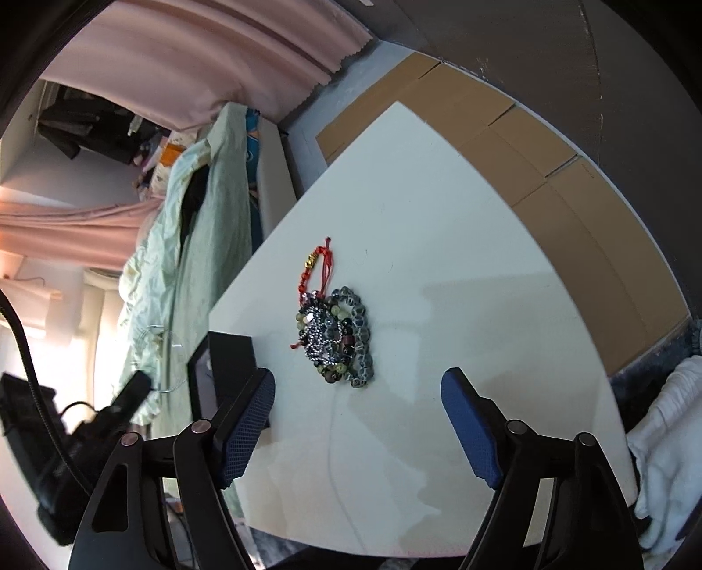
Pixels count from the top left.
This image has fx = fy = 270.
Prompt: Locate the black box and estimate the distance from the camera (inches).
Response: x=228, y=364, 10.5 inches

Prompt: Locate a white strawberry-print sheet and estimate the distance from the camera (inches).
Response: The camera can't see the white strawberry-print sheet from here.

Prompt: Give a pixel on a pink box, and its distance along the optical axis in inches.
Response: I don't see any pink box in this image.

Prompt: Would you say the point at x=424, y=312 or the point at x=268, y=87 is farther from the camera?
Response: The point at x=268, y=87

